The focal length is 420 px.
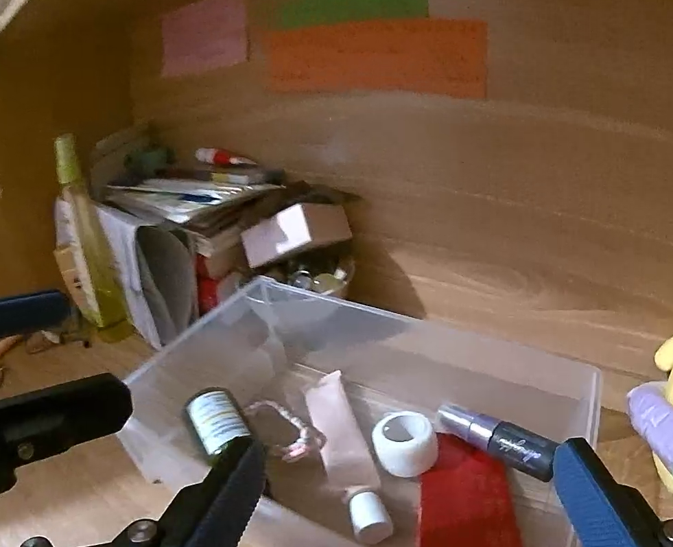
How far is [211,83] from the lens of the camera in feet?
1.413

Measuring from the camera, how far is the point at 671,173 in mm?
229

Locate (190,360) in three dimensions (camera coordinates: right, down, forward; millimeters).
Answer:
(-102, 56, 275)

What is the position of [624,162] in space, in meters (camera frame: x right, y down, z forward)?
(0.202, -0.089, 0.249)

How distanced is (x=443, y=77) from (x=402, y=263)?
17.4cm

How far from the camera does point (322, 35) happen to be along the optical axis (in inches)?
13.44

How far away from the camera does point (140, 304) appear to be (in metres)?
0.369

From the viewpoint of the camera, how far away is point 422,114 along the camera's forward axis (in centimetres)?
32.6

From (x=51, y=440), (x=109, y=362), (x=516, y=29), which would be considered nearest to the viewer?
(x=51, y=440)

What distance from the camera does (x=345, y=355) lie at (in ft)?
1.047

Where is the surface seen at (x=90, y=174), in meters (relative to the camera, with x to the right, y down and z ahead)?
(-0.277, -0.117, 0.408)

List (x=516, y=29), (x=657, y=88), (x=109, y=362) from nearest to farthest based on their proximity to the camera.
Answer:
(x=657, y=88)
(x=516, y=29)
(x=109, y=362)

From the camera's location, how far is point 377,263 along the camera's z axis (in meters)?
0.408

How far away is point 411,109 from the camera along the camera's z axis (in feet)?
1.077

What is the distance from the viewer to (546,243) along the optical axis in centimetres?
31.0

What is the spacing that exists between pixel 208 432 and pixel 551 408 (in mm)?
218

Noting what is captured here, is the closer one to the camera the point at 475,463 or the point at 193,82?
the point at 475,463

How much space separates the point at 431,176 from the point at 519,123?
0.286 feet

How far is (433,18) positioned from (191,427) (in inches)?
13.35

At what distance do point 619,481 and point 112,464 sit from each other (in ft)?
1.212

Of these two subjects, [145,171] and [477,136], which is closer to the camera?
[477,136]

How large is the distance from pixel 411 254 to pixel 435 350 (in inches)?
5.23
